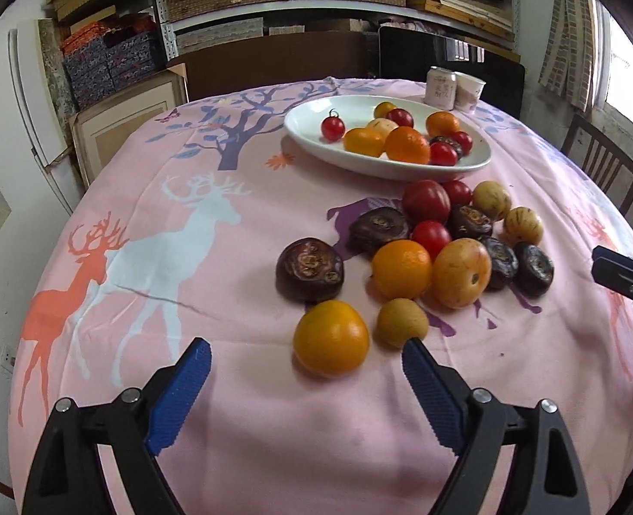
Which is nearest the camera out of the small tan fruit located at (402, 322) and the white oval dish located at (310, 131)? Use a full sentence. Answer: Of the white oval dish located at (310, 131) and the small tan fruit located at (402, 322), the one nearer the lens is the small tan fruit.
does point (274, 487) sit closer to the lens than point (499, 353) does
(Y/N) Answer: Y
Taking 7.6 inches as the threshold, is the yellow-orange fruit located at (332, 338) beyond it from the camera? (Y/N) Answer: N
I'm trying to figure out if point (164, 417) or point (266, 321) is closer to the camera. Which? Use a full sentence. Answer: Of point (164, 417) and point (266, 321), the shallower in depth is point (164, 417).
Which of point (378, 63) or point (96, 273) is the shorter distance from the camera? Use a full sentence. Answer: Out of point (378, 63) and point (96, 273), closest to the camera is point (96, 273).
